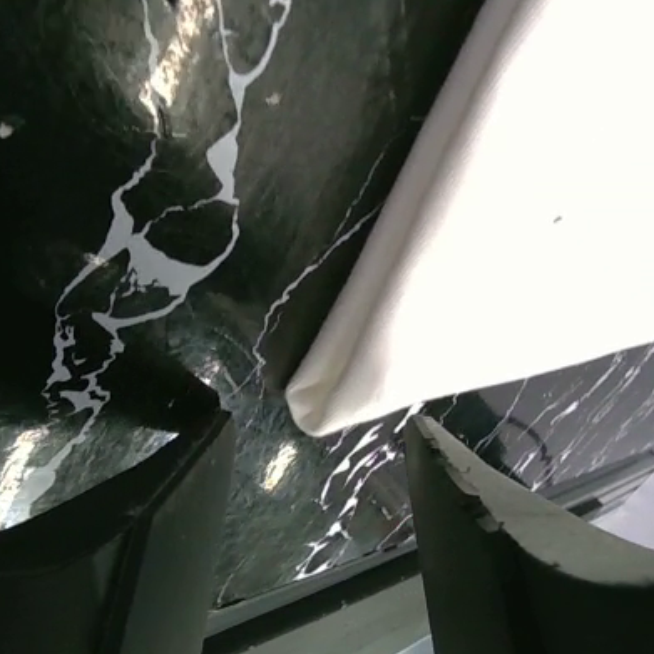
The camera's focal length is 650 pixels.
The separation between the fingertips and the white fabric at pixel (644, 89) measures 4.3 inches.
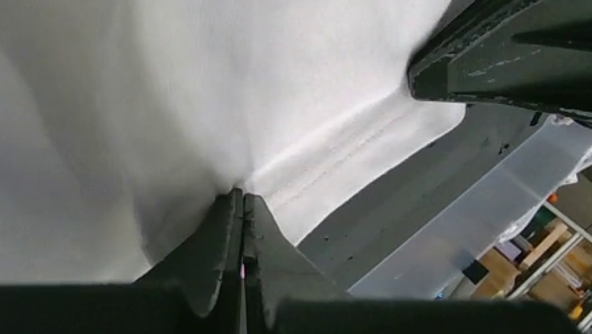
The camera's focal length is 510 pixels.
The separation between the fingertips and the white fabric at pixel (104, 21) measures 3.0 inches.
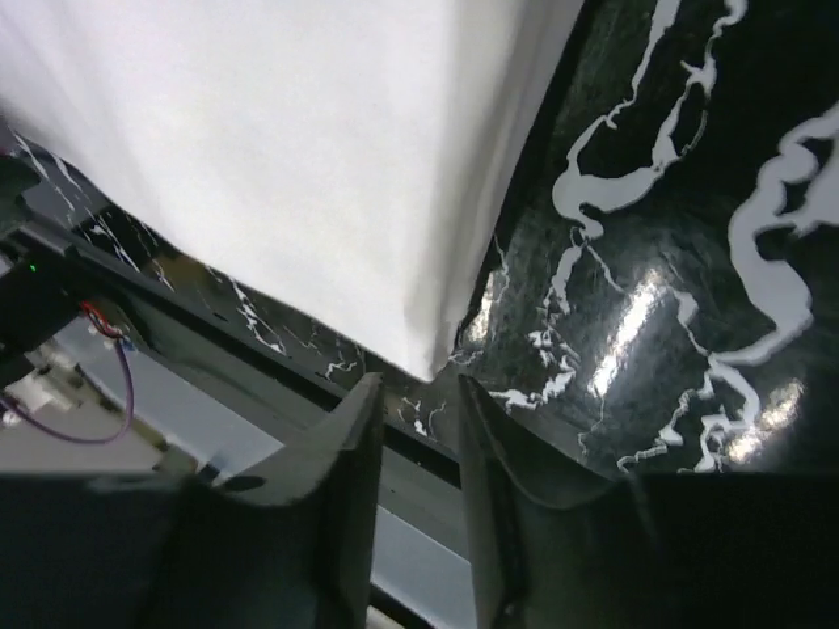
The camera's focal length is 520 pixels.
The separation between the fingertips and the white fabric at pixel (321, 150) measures 2.7 inches.
